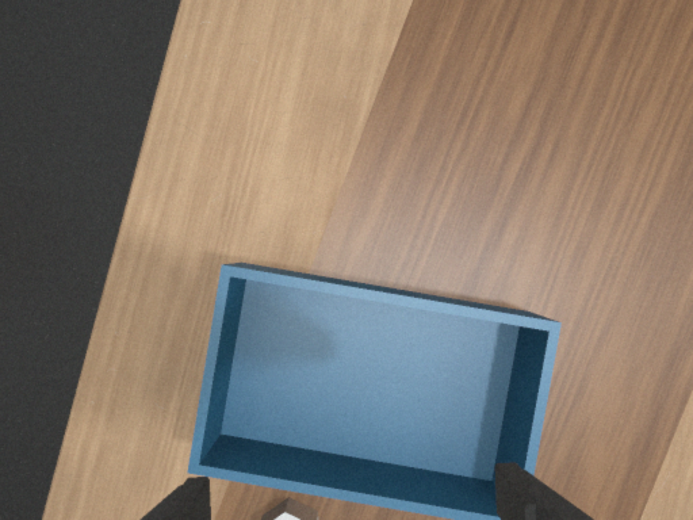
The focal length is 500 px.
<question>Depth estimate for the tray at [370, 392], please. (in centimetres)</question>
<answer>~28.5 cm</answer>
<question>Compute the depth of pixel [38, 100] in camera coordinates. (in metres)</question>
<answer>~1.145 m</answer>
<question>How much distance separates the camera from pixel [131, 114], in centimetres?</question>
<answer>~114.3 cm</answer>
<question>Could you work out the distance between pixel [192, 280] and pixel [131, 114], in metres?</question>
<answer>~1.004 m</answer>
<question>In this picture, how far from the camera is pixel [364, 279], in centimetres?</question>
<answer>~28.6 cm</answer>
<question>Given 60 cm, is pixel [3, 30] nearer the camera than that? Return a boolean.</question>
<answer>false</answer>
